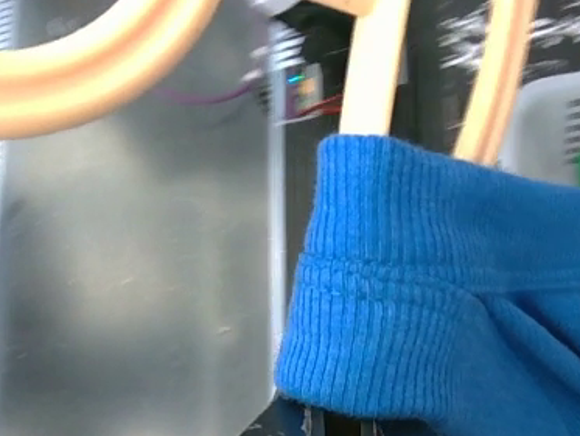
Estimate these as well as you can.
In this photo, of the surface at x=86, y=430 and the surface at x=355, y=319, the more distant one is the surface at x=86, y=430.
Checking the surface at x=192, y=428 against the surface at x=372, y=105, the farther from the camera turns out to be the surface at x=192, y=428.
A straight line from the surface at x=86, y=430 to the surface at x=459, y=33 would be 51.9 centimetres long.
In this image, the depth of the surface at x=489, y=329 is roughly 11.1 centimetres.
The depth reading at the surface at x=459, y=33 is 56.9 centimetres.
